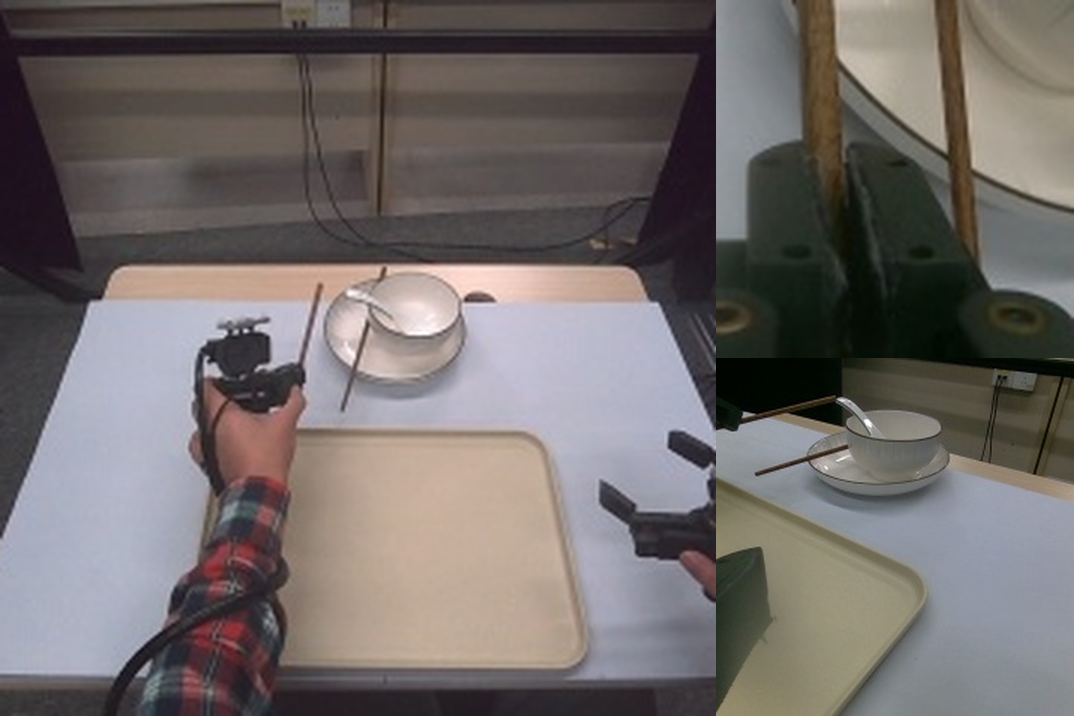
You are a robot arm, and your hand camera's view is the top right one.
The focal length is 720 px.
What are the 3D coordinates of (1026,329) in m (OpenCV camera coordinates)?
(0.011, 0.014, 0.068)

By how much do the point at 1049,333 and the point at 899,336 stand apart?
0.014m

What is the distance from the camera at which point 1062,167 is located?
0.246m

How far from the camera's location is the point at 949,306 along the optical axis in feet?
0.243

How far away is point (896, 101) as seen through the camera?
8.87 inches

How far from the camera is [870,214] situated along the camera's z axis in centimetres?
8.6

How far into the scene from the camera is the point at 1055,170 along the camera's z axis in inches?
9.61

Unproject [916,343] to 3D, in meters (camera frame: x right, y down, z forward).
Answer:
(0.002, 0.016, 0.074)

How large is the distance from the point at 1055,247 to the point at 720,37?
0.401 ft

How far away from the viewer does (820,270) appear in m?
0.074

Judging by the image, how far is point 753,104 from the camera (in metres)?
0.208

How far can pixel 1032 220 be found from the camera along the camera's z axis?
23.7cm

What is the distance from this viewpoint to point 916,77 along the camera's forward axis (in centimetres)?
23.5

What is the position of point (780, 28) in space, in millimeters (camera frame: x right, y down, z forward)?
(-37, -49, 229)

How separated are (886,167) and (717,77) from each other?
0.415 feet

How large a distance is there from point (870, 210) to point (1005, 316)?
0.073ft
